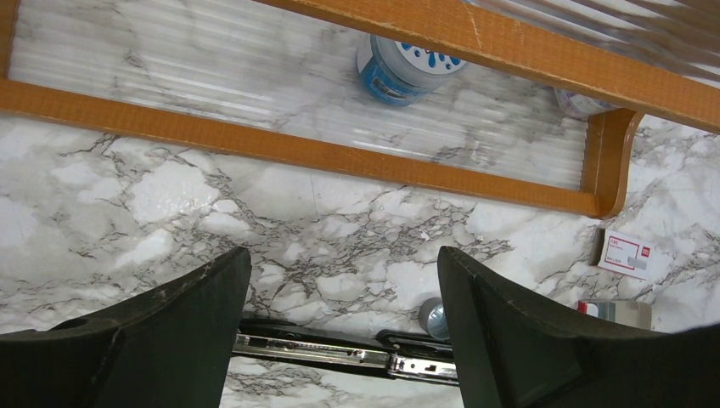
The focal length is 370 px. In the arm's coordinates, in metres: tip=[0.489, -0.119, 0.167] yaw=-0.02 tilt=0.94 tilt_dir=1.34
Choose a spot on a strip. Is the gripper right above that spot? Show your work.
Strip: at (30, 101)
Going straight down, the gripper lands at: (300, 239)
Offset right in the picture ~ -0.166 m
Offset up in the picture ~ 0.087 m
Picture right, in the arm's axes = (cos(yaw), sin(yaw)) = (cos(-0.02), sin(-0.02)) = (1.000, -0.020)
Picture up, in the arm's axes = (-sin(yaw), cos(yaw)) = (0.020, 1.000)
Move = offset right * picture right + offset up * picture up = -0.166 * (1.000, -0.020) + 0.087 * (0.020, 1.000) = (-0.164, 0.090) m
New position = tip + move = (0.489, -0.119) + (-0.164, 0.090) = (0.325, -0.029) m
Length of the move = sqrt((-0.164)**2 + 0.090**2) = 0.187 m
Lined up (within 0.02 m)? 0.187 >= 0.02, so no
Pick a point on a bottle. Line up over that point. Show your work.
Bottle: at (403, 70)
Going straight down, the gripper lands at: (300, 239)
Offset right in the picture ~ 0.052 m
Offset up in the picture ~ 0.108 m
Picture right, in the arm's axes = (cos(yaw), sin(yaw)) = (cos(-0.02), sin(-0.02)) = (1.000, -0.020)
Picture up, in the arm's axes = (-sin(yaw), cos(yaw)) = (0.020, 1.000)
Move = offset right * picture right + offset up * picture up = 0.052 * (1.000, -0.020) + 0.108 * (0.020, 1.000) = (0.054, 0.107) m
New position = tip + move = (0.489, -0.119) + (0.054, 0.107) = (0.543, -0.012) m
Length of the move = sqrt(0.054**2 + 0.107**2) = 0.120 m
Already lined up (within 0.02 m)? 0.120 >= 0.02, so no
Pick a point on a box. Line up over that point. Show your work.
Box: at (621, 255)
Going straight down, the gripper lands at: (300, 239)
Offset right in the picture ~ 0.318 m
Offset up in the picture ~ -0.021 m
Picture right, in the arm's axes = (cos(yaw), sin(yaw)) = (cos(-0.02), sin(-0.02)) = (1.000, -0.020)
Picture up, in the arm's axes = (-sin(yaw), cos(yaw)) = (0.020, 1.000)
Move = offset right * picture right + offset up * picture up = 0.318 * (1.000, -0.020) + (-0.021) * (0.020, 1.000) = (0.318, -0.027) m
New position = tip + move = (0.489, -0.119) + (0.318, -0.027) = (0.807, -0.146) m
Length of the move = sqrt(0.318**2 + (-0.027)**2) = 0.319 m
Already lined up (within 0.02 m)? 0.319 >= 0.02, so no
